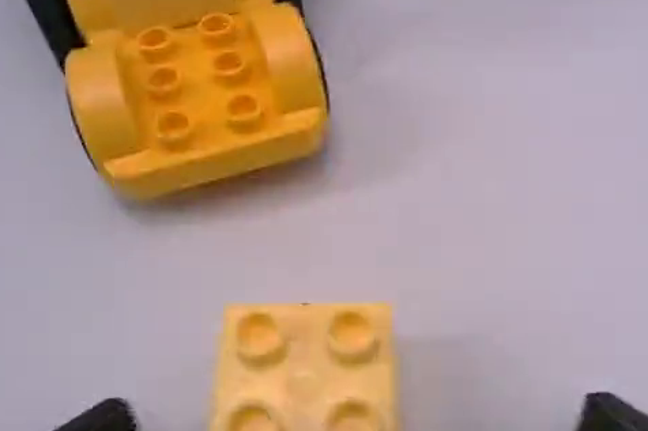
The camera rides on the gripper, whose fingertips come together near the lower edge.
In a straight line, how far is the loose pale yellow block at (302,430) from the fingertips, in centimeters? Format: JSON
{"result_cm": 1.7}
